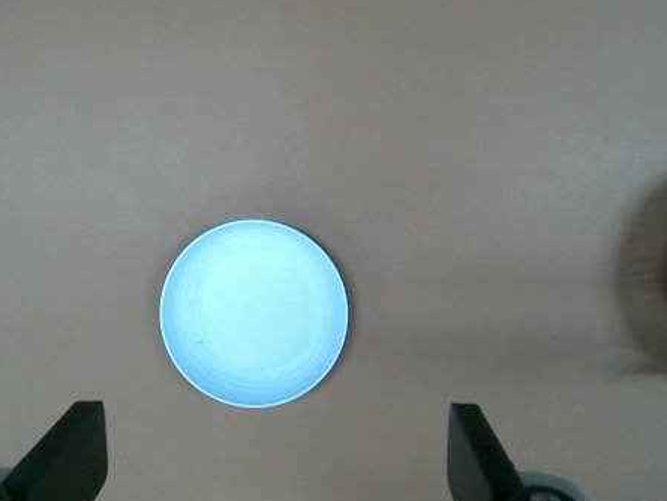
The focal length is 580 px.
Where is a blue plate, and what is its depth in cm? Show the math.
Pixel: (254, 309)
Opposite edges: (254, 221), (254, 407)
Size in the image = 407 − 221 = 186 px
True size ≈ 19.8 cm
Distance = focal length × true size ÷ size in the image = 580 × 19.8 ÷ 186 = 61.7 cm
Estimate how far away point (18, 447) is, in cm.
64.0
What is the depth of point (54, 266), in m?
0.64
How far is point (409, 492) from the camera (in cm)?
63.3
